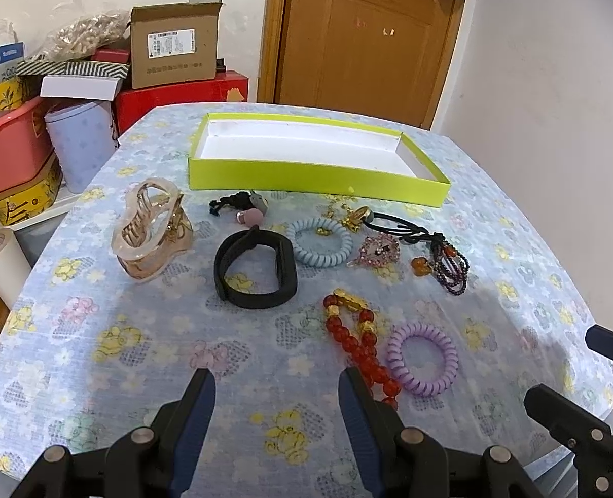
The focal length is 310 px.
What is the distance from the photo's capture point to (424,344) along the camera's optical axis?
19.3 centimetres

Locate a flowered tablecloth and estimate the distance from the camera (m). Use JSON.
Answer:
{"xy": [158, 351], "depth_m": 0.156}

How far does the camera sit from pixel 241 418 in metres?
0.14

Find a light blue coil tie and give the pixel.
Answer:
[319, 242]

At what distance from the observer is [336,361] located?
174 millimetres

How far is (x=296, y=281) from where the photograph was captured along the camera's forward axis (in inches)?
7.88

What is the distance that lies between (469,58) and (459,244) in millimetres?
1477

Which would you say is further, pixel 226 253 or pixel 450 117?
pixel 450 117

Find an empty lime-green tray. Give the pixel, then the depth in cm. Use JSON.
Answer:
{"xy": [315, 176], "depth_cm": 29.7}

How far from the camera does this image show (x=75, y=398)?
12.1 cm

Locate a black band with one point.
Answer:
(254, 268)

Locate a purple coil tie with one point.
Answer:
(423, 357)

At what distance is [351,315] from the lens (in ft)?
0.66

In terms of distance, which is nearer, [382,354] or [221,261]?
[382,354]

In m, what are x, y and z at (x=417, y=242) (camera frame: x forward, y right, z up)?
(0.274, 0.101, 0.008)

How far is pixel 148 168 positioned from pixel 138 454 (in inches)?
12.72

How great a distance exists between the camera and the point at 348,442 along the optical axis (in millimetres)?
136

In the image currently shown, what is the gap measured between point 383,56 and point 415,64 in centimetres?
19.0

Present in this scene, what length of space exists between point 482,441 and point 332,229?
19.6cm

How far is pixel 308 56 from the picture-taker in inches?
38.47

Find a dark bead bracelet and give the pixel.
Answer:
[452, 270]

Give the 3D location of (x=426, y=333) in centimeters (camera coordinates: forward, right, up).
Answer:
(19.6, 8.3, -5.5)
